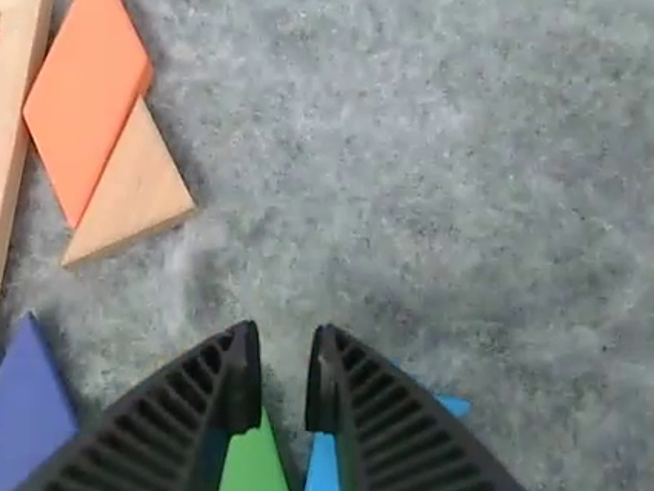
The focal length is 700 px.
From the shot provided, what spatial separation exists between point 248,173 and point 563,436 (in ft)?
0.342

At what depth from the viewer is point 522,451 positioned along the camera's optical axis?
17.7 centimetres

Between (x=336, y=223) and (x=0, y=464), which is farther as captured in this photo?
(x=336, y=223)

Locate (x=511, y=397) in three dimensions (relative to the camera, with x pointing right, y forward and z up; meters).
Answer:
(0.046, 0.179, -0.038)

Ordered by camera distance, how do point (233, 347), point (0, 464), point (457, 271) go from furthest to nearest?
point (457, 271)
point (0, 464)
point (233, 347)

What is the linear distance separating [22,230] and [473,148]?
0.123m

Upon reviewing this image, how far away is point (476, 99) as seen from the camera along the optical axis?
0.197 m

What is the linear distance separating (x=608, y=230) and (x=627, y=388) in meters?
0.041

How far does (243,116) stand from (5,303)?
8.0 cm

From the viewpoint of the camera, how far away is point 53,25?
19.3cm

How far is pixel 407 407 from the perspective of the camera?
10.8 cm

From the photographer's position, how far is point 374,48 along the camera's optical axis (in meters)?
0.199

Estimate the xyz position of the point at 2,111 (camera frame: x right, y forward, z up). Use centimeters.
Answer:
(-8.5, 17.9, 3.5)

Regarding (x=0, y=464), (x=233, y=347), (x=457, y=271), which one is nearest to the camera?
(x=233, y=347)

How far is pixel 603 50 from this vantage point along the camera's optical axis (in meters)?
0.203

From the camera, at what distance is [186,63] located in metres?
0.194

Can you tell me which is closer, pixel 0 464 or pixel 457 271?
pixel 0 464

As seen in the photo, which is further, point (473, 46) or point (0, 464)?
point (473, 46)

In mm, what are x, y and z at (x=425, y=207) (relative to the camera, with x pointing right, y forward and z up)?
(26, 189, 10)

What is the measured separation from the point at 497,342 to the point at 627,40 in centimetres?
9.6

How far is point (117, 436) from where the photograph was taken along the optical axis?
3.83 inches

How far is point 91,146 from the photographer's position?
17.9 cm
